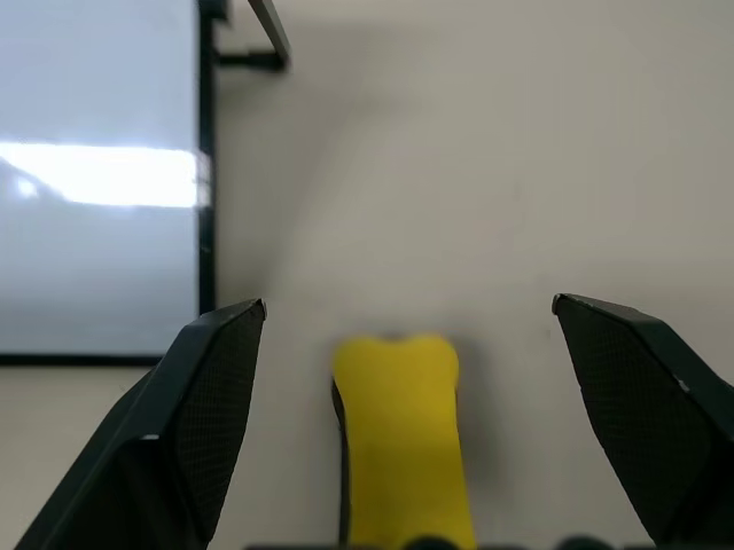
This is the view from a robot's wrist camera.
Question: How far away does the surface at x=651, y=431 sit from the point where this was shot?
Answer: Its depth is about 7.0cm.

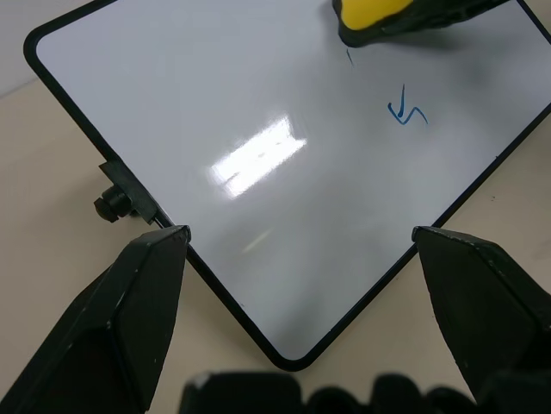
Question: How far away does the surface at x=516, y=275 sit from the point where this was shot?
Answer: Its depth is about 6.8cm.

